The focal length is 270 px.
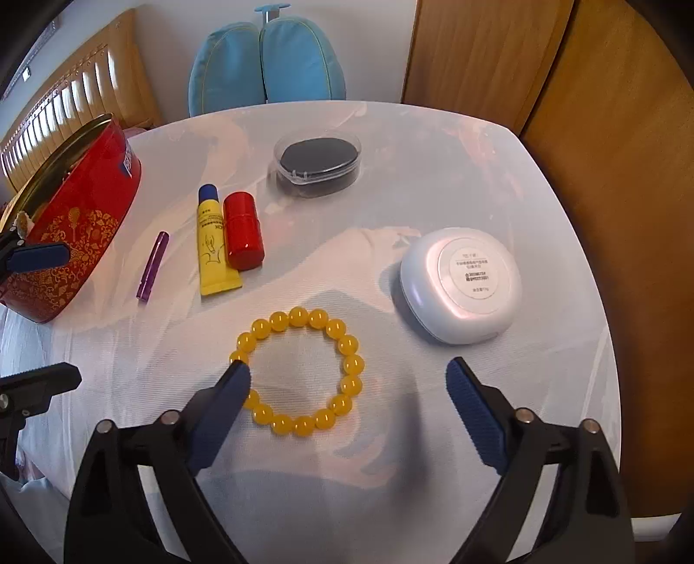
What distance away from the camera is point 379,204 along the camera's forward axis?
20.1 cm

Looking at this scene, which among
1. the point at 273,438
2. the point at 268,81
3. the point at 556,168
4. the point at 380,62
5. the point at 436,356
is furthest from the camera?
the point at 380,62

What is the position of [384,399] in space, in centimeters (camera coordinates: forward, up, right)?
(13.9, -6.2, 1.9)

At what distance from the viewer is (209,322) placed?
0.153 metres

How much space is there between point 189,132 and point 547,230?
0.434 meters

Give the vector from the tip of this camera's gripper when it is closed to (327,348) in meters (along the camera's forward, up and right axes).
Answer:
(0.021, 0.003, -0.014)

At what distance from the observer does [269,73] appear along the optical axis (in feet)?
1.652

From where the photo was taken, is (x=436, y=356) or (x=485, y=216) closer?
(x=436, y=356)

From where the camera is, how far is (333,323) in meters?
0.152

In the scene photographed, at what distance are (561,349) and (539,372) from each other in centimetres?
3.3

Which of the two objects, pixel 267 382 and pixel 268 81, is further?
pixel 268 81

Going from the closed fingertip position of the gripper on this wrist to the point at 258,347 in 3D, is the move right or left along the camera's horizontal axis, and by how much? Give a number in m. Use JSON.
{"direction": "left", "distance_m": 0.055}

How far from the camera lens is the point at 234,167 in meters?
0.218

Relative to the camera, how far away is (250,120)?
0.259 metres

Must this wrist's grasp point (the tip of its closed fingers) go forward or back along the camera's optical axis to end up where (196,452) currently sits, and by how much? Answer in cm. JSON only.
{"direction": "back", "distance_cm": 6.8}

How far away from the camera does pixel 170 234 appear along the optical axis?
183mm

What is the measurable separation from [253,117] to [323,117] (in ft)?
0.299

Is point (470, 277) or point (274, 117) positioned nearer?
point (470, 277)

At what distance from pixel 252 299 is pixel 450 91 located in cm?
65.2

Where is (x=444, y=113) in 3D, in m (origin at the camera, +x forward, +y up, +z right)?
(0.286, 0.237, 0.128)

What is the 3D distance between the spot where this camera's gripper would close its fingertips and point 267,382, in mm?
52

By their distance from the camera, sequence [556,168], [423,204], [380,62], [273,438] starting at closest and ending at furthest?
[273,438] < [423,204] < [556,168] < [380,62]

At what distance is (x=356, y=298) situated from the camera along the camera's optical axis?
0.165 metres

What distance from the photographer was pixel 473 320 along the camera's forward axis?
137 millimetres

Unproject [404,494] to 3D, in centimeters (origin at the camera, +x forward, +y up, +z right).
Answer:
(11.4, -11.5, 3.1)

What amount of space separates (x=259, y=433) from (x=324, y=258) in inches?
4.65

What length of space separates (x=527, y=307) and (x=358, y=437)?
0.151 meters
